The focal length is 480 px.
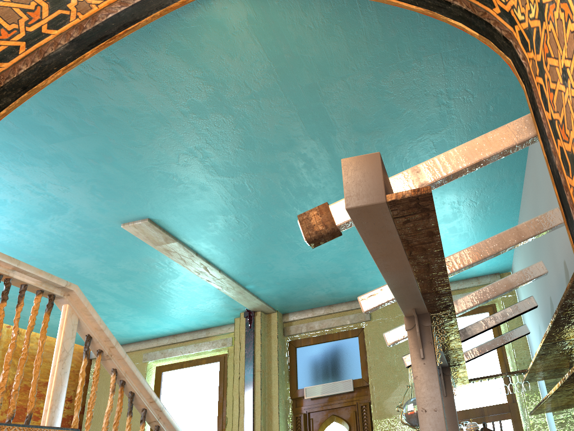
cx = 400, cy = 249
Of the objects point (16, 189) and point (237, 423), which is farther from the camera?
point (237, 423)

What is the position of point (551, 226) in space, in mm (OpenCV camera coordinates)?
(1135, -177, 3629)

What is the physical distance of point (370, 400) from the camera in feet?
28.4

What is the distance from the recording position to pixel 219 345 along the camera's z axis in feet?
30.5

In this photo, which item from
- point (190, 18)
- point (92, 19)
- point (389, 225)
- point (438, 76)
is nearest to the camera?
point (389, 225)

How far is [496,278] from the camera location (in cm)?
892

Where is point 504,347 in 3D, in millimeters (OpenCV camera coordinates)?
(1869, 1750, 8596)

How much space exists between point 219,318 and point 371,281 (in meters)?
3.07

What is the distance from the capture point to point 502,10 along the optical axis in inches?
90.9

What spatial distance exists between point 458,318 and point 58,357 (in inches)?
253

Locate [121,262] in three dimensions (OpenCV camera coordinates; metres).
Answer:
(-3.83, 0.17, 6.52)

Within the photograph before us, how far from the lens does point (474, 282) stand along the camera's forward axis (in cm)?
895

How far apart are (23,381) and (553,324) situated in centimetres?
889

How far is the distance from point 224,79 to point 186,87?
0.32 metres

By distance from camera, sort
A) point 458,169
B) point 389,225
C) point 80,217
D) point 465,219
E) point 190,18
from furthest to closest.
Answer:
point 465,219 > point 80,217 > point 190,18 > point 458,169 > point 389,225

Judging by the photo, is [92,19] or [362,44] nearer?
[92,19]

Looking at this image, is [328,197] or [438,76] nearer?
[438,76]

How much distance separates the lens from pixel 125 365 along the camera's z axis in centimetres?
441

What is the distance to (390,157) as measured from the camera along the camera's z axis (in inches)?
206

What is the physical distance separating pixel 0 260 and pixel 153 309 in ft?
16.9

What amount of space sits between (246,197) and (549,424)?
589 centimetres

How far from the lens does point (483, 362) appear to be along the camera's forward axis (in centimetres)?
853

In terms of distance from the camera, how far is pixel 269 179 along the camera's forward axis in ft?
17.3
